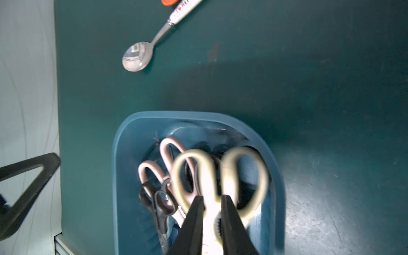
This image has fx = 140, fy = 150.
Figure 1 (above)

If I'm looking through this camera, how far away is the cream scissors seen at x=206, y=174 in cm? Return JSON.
{"result_cm": 13.2}
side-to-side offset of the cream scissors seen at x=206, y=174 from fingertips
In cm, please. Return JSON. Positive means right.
{"right_cm": 0.1}
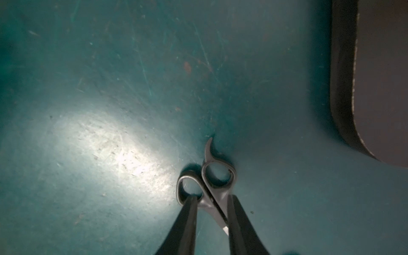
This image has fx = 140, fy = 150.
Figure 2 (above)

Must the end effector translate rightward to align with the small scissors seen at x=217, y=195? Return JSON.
{"result": true}
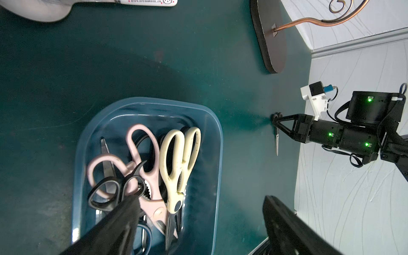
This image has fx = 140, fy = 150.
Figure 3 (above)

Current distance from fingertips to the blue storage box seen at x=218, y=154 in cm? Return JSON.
{"result_cm": 11.5}
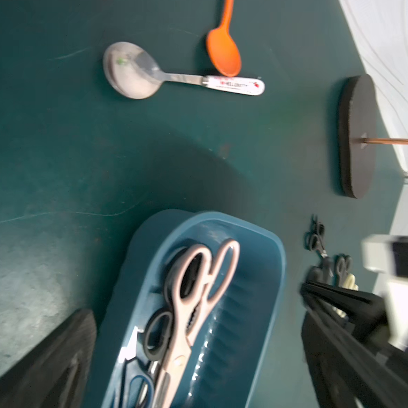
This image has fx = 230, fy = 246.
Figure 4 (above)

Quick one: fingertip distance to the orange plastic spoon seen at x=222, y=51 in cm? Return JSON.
{"result_cm": 21.9}
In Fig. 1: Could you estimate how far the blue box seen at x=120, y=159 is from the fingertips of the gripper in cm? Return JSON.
{"result_cm": 10.6}
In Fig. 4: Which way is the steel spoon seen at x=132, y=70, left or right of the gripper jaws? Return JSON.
{"result": "left"}
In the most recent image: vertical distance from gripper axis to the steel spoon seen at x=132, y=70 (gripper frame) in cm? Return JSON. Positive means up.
{"up_cm": 8.5}
